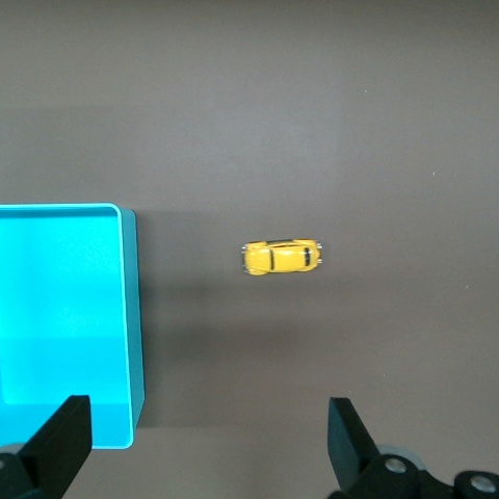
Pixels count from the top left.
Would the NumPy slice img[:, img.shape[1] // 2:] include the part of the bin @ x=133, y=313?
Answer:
no
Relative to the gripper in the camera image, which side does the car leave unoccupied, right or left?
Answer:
left
